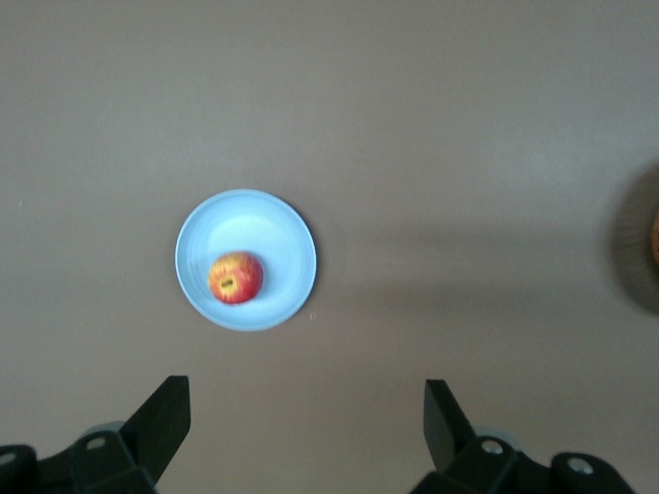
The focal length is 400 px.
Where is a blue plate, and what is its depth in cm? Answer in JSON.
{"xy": [252, 221], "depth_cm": 57.3}
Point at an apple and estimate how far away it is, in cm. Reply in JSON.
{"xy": [237, 272], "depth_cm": 52.7}
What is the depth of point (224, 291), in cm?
53.2
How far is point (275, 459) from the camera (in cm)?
63.3
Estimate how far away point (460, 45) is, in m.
0.540
